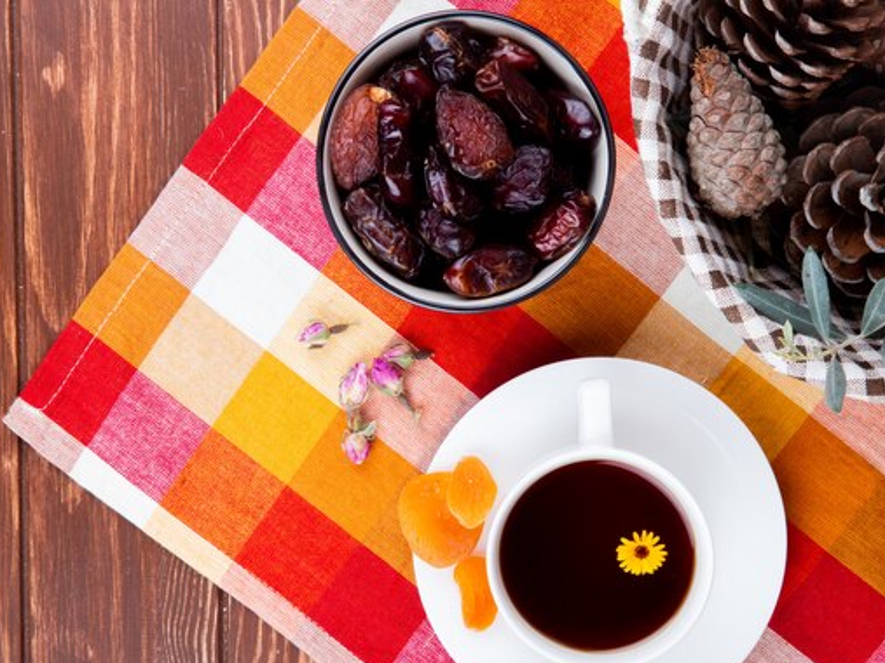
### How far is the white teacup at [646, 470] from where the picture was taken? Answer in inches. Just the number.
25.2

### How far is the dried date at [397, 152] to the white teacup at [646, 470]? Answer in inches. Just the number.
6.3

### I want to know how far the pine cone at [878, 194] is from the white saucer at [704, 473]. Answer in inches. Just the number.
6.2

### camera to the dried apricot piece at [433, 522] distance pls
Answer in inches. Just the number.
25.9

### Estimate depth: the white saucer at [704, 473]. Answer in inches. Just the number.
26.1

